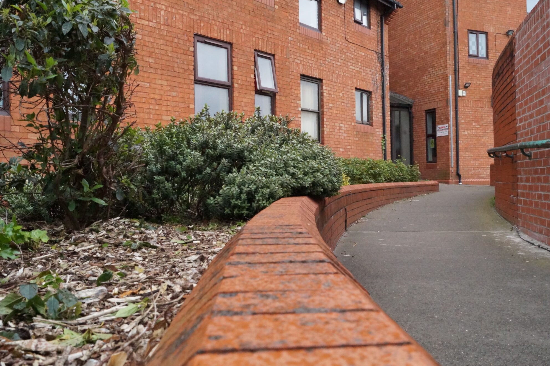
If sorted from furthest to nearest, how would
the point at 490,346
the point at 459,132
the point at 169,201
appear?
the point at 459,132
the point at 169,201
the point at 490,346

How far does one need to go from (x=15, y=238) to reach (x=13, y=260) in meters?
0.20

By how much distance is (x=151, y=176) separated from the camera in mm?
4668

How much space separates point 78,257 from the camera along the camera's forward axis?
2.84m

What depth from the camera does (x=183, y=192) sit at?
474cm

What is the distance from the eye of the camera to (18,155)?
4076 millimetres

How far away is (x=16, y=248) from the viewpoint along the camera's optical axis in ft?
9.64

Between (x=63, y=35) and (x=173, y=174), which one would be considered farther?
(x=173, y=174)

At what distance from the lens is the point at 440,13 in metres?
18.3

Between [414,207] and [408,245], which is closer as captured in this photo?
[408,245]

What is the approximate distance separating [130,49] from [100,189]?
1.16 meters

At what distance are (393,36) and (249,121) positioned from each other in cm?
1699

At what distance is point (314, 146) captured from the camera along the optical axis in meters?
5.45

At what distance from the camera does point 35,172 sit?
3616 mm

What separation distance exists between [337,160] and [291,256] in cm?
453

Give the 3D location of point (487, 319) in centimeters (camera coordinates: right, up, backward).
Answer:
(135, -86, -289)

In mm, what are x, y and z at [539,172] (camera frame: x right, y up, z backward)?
(2923, 116, -5004)

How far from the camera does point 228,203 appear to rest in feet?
14.2

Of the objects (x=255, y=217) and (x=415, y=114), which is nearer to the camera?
(x=255, y=217)

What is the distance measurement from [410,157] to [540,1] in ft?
51.0

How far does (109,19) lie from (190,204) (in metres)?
2.01

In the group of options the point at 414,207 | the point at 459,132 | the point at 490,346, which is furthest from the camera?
the point at 459,132

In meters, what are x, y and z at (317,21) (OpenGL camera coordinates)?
(1.17, 4.49, -12.81)
